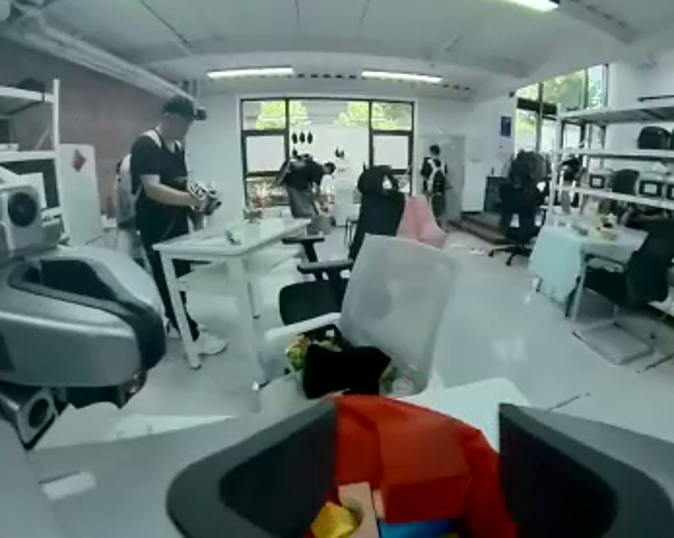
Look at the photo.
[request] Is the point at 659,239 less than 54 cm out from the lens? Yes or no?
[reply] no
[request] depth from camera for the point at 237,173
Use cm. Use a full sentence.
[reply] Seen from the camera, the point at 237,173 lies at a depth of 552 cm.
[request] Which is more close to camera, the point at 333,321 or the point at 389,82? Use a full sentence.
[reply] Depth-wise, of the point at 333,321 and the point at 389,82, the nearer is the point at 333,321.
[request] how far the point at 389,82 from the point at 434,129
Use cm. Use a full sentence.
[reply] A string stretched from the point at 389,82 to the point at 434,129 would measure 127 cm.
[request] Please estimate how far the point at 333,321 lies from the point at 272,241. Use cm. Use a full sentence.
[reply] Measured point to point, the point at 333,321 and the point at 272,241 are 73 cm apart.
[request] Depth of the point at 272,241 from the viewer? Use cm. Use a full sentence.
[reply] In camera coordinates, the point at 272,241 has a depth of 166 cm.
[request] The point at 434,129 is how far from the camera? Use cm. Use a full sentence.
[reply] The estimated depth of the point at 434,129 from the camera is 525 cm.
